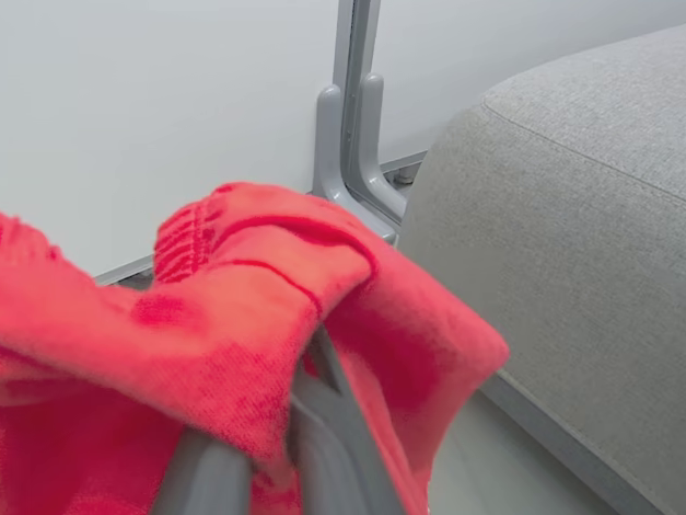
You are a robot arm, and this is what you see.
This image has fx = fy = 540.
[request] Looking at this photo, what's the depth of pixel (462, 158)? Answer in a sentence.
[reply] It's 498 millimeters away.
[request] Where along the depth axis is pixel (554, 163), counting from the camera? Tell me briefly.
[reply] Roughly 435 millimeters.
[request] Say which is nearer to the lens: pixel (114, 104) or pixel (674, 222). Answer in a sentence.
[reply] Pixel (674, 222) is nearer the lens.
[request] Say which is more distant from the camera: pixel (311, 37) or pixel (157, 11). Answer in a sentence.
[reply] Pixel (311, 37) is the farther one.
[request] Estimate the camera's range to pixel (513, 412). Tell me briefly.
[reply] 540 millimeters or so.
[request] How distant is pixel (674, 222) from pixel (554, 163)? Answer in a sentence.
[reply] I get 96 millimeters.
